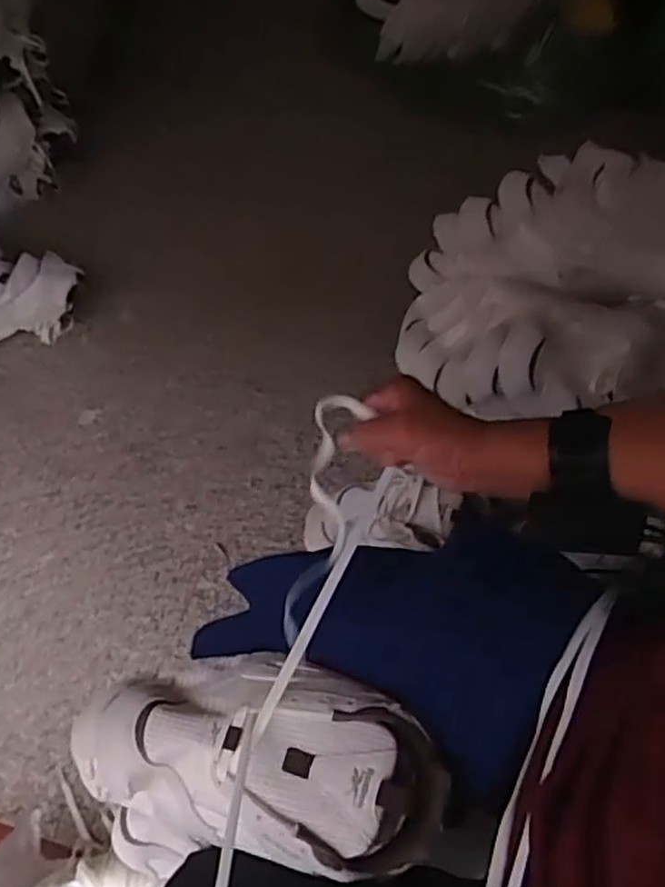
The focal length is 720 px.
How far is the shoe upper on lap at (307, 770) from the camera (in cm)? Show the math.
Opposite edges: (74, 768), (448, 773)
Actual size ≈ 26.0 cm
Apparent size = √((448 − 74)² + (773 − 768)²) = 374 px
Distance from the camera = focal length × actual size ÷ apparent size = 720 × 26.0 ÷ 374 = 50.1 cm
